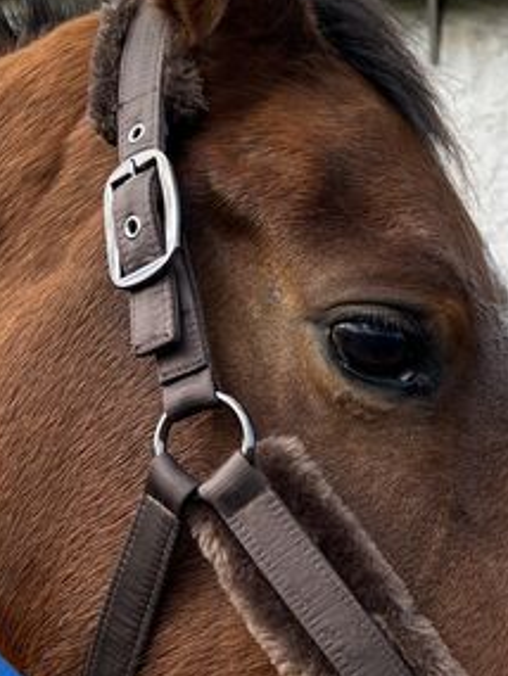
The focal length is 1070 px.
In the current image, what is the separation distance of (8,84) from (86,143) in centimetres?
21

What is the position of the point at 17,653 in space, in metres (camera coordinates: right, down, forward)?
(-0.29, 0.40, 1.35)

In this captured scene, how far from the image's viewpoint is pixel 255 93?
1400mm

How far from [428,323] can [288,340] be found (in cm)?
17

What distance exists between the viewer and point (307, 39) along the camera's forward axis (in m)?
1.45

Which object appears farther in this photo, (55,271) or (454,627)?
(55,271)

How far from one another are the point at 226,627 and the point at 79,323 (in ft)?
1.34

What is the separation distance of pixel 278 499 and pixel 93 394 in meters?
0.28

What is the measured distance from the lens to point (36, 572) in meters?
1.31

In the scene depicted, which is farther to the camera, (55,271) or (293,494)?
(55,271)

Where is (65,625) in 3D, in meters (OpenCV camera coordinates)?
(-0.22, 0.34, 1.28)

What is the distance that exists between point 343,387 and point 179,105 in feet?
1.35

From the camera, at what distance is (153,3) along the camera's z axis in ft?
4.59

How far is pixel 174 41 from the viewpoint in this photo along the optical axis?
1.39m

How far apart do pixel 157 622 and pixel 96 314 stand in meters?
0.38

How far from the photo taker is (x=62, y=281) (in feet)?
4.49

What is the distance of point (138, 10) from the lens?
56.7 inches

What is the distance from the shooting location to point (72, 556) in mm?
1287

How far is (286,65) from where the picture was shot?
1.43m

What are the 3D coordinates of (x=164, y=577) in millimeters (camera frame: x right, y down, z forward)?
(-101, 275, 1223)
